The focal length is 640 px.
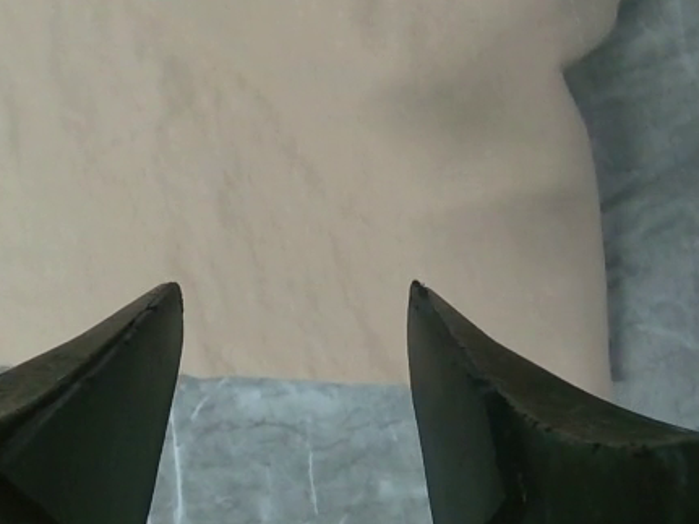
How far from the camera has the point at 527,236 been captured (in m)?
0.208

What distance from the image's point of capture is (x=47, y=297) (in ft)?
1.056

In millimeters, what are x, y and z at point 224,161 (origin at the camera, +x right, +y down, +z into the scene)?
(-50, -40, 250)

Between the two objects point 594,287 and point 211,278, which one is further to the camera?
point 211,278

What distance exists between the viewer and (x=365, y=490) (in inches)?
10.56

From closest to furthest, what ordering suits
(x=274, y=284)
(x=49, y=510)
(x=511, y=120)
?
(x=49, y=510), (x=511, y=120), (x=274, y=284)

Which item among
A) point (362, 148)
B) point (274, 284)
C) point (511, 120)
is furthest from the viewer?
point (274, 284)

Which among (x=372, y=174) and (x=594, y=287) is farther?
(x=372, y=174)

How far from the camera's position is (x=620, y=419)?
0.076 m

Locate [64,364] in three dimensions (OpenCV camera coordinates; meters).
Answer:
(-0.044, 0.016, 0.096)

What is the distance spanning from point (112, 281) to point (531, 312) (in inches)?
7.51

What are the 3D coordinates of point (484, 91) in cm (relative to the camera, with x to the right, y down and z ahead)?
(4.2, -5.4, 20.0)

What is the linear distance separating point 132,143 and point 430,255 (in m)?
0.138

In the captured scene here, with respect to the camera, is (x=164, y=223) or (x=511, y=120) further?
(x=164, y=223)

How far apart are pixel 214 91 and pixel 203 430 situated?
0.157 meters

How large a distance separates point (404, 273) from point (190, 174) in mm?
98

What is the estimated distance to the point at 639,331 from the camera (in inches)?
7.96

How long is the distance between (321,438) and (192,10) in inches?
7.08

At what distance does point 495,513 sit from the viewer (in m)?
0.078

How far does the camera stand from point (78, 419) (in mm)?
87

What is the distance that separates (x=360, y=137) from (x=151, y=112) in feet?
0.313

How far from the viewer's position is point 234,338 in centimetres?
27.5

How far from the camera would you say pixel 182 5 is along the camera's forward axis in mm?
237
